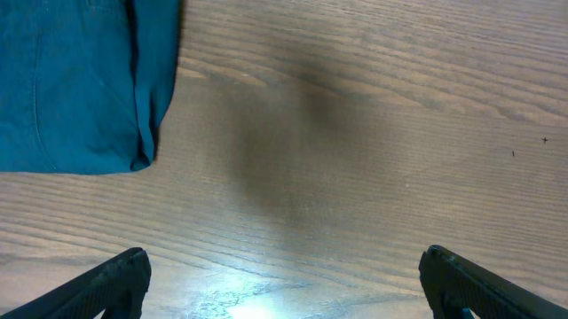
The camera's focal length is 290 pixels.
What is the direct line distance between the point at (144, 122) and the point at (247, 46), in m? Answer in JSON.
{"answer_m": 0.129}

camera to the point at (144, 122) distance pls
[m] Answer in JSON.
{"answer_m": 0.256}

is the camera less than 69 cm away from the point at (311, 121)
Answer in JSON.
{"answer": true}

